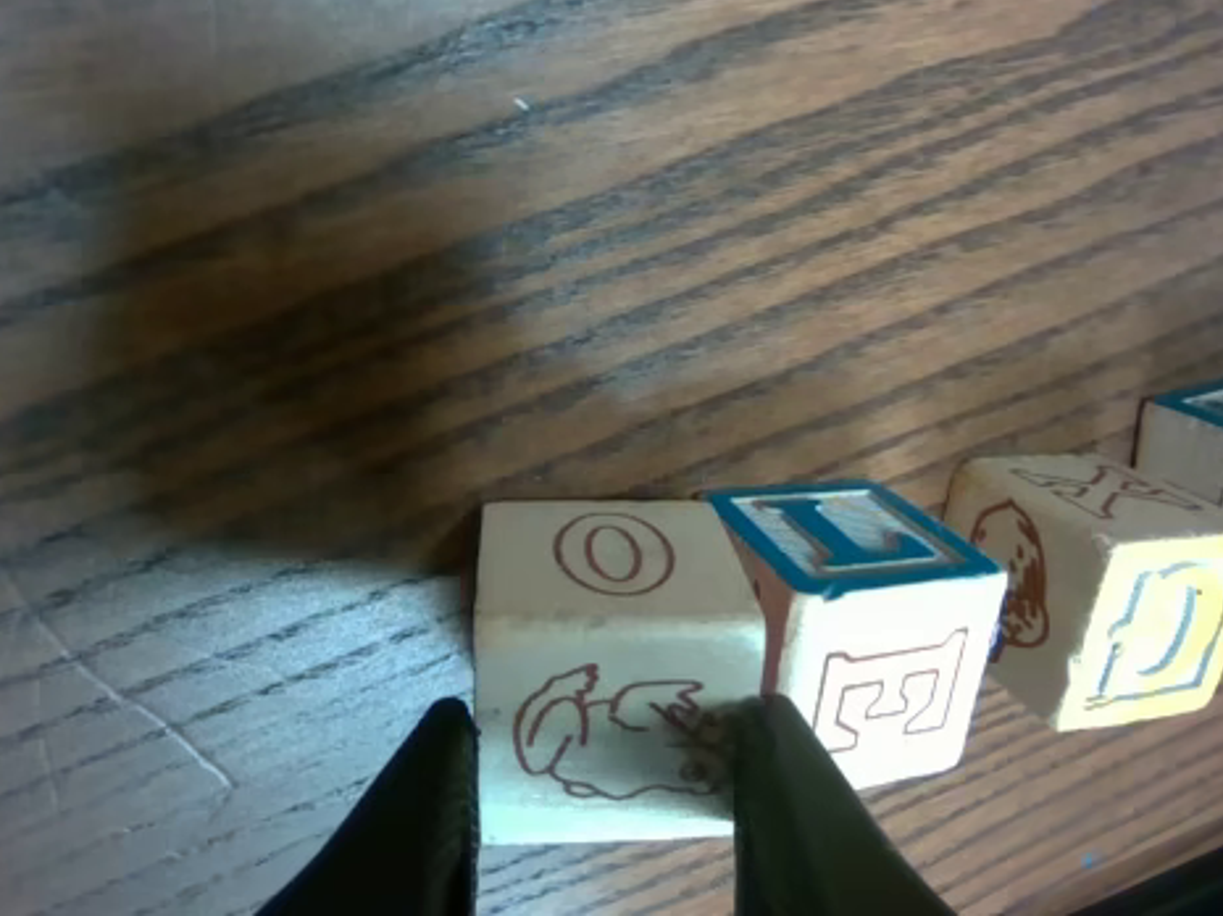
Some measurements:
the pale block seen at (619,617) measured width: 1.2 inches.
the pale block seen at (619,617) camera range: 3.5 inches.
